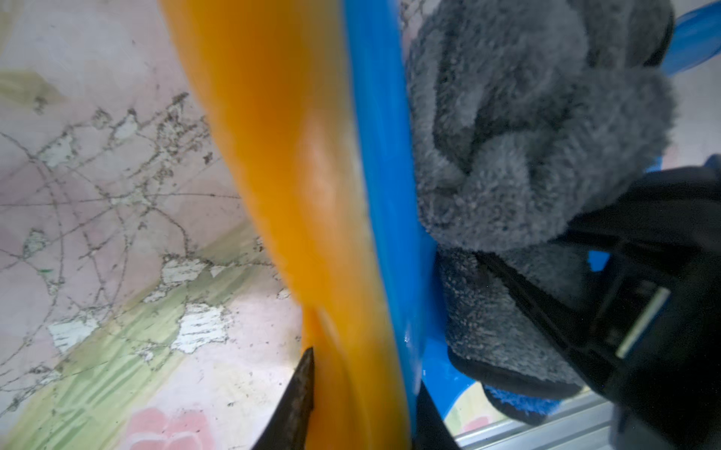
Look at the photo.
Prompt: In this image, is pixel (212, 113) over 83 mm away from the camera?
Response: Yep

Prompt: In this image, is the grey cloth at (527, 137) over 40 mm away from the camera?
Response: Yep

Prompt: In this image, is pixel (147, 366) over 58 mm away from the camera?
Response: Yep

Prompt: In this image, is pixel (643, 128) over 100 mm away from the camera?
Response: Nope

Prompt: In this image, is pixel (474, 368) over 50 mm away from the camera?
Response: Yep

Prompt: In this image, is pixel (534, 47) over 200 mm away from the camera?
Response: Nope

